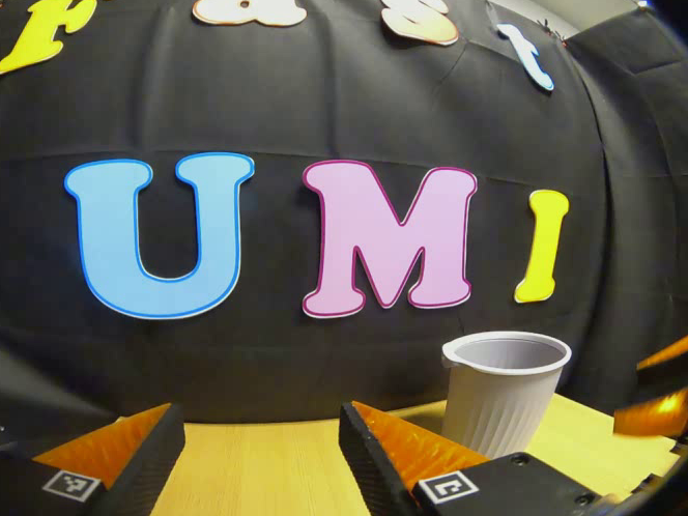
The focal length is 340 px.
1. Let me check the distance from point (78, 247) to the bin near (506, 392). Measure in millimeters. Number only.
747
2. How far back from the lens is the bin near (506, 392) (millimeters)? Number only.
425
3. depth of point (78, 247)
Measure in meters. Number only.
0.430
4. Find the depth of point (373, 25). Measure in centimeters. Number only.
57.4
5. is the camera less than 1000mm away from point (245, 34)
yes
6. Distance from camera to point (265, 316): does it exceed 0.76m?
no
